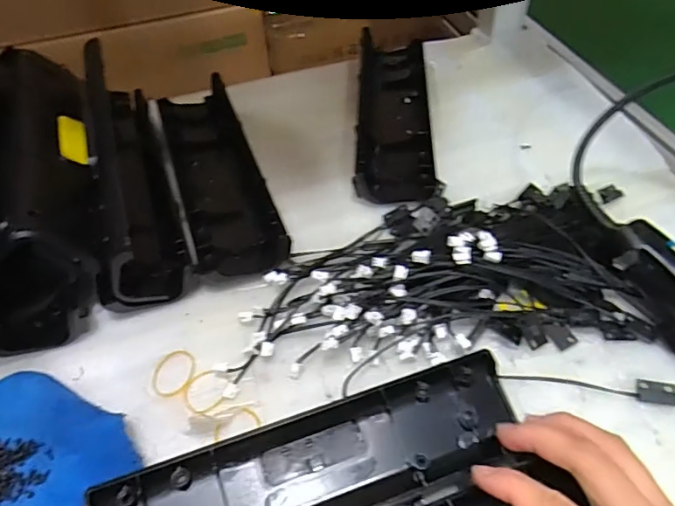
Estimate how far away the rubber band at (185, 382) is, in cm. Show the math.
Edges: (173, 350), (173, 396)
True size ≈ 3.1 cm
Size in the image = 396 - 350 = 46 px
Focal length ≈ 540 px
Distance = focal length × true size / size in the image = 540 × 3.1 / 46 = 36.4 cm
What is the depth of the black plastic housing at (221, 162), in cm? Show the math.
Edges: (166, 99), (242, 276)
True size ≈ 16.6 cm
Size in the image = √((242 - 166)² + (276 - 99)²) = 193 px
Distance = focal length × true size / size in the image = 540 × 16.6 / 193 = 46.4 cm
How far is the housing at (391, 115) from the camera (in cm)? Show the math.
Edges: (413, 40), (406, 202)
True size ≈ 15.9 cm
Size in the image = √((413 - 406)² + (202 - 40)²) = 162 px
Distance = focal length × true size / size in the image = 540 × 15.9 / 162 = 53.0 cm
